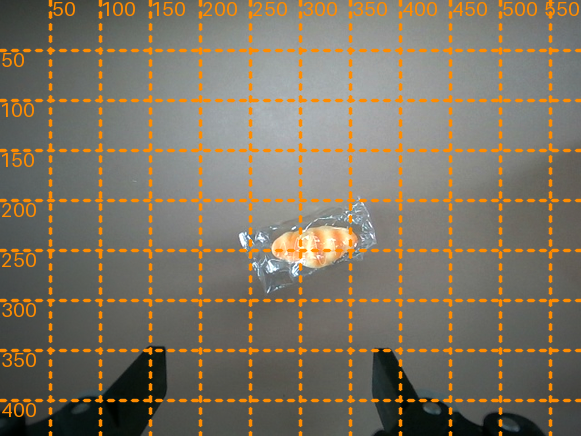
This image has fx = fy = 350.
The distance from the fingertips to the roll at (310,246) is 0.372 m.
